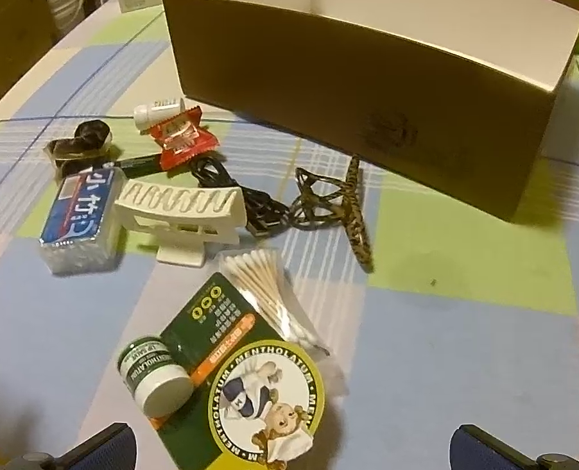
> distance from the surface at column 358, row 174 to the surface at column 147, row 24? No need to be exact.
about 445 mm
> Identify whichever of the surface at column 147, row 24 and the surface at column 342, row 360 lies farther from the camera.
the surface at column 147, row 24
> What's the distance from my viewpoint to the surface at column 257, row 380? No need to be exact.
about 236 mm
> How far apart are the surface at column 252, row 35 and the surface at column 342, row 360 in real space, point to point? No need to be exact.
about 265 mm
> I want to know how far the surface at column 257, row 380 is from the surface at column 411, row 78. No need to be exact.
about 223 mm
